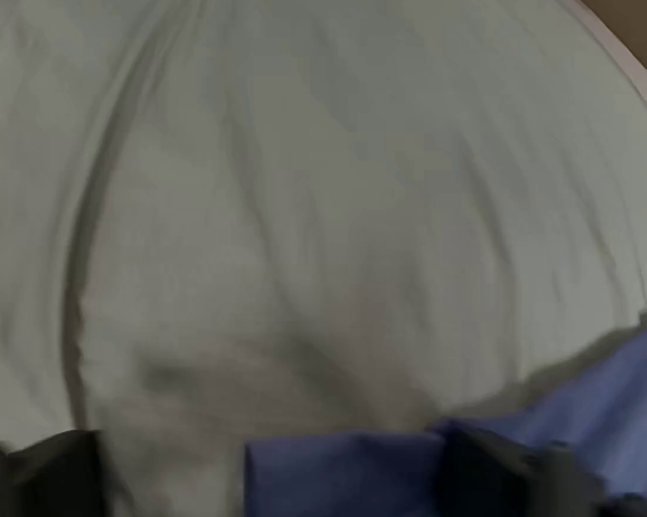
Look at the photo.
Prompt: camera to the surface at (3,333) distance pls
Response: 6.6 cm

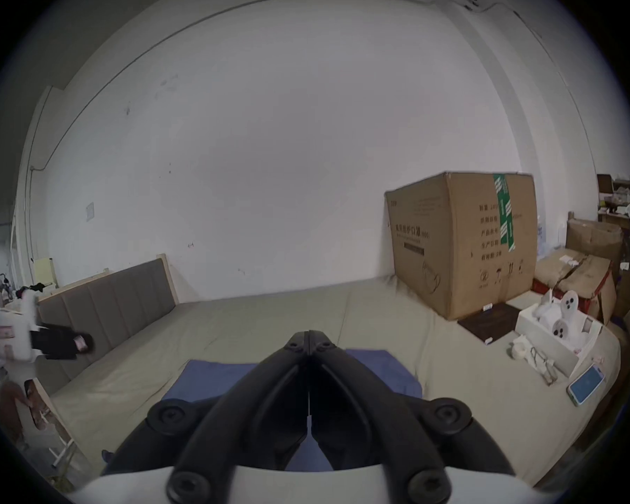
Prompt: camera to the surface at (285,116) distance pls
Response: 101.0 cm

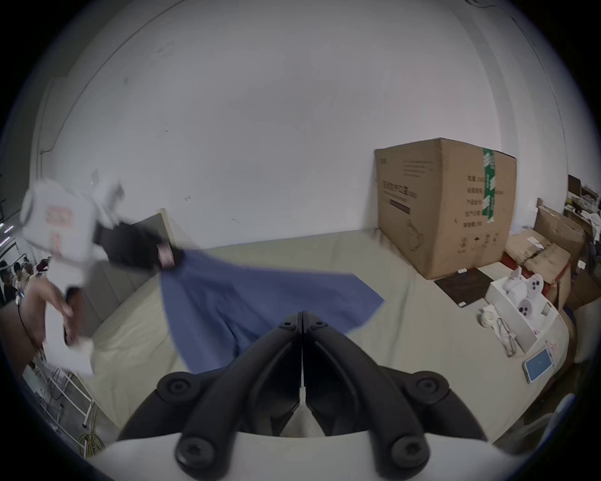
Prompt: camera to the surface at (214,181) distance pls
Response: 102.4 cm

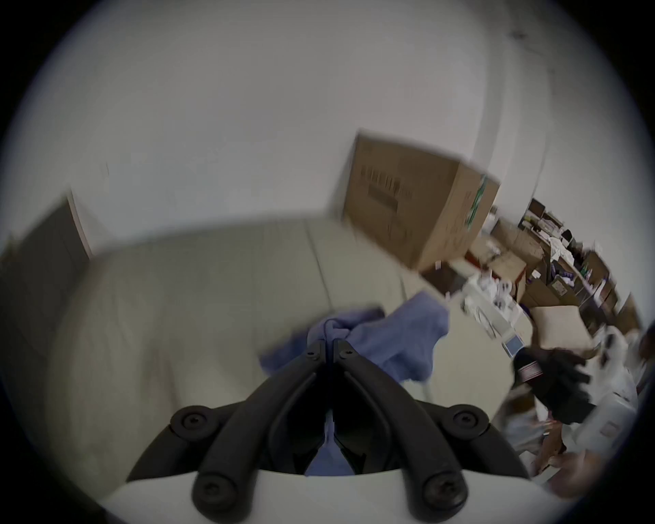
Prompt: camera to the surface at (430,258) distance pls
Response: 71.8 cm

